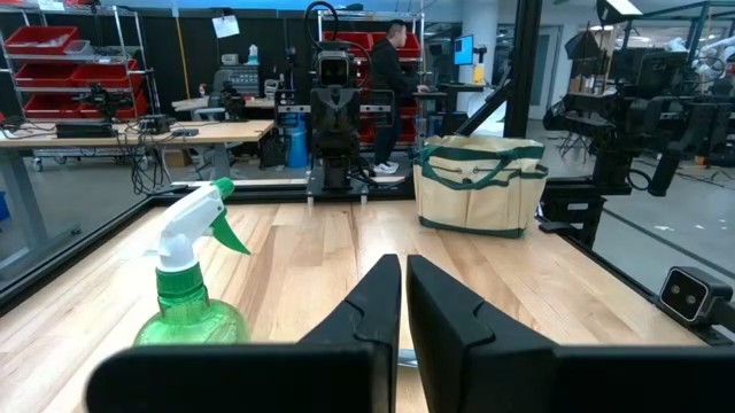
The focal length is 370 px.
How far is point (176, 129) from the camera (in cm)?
220.4
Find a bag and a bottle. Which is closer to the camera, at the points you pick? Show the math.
Bag: at (480, 173), depth ≈ 55.1 cm
Bottle: at (195, 320), depth ≈ 26.3 cm
Depths: 26.3 < 55.1
Answer: bottle
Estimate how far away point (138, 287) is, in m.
0.455
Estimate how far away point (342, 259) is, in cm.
52.5
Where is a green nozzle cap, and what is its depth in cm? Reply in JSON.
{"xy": [225, 187], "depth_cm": 29.3}
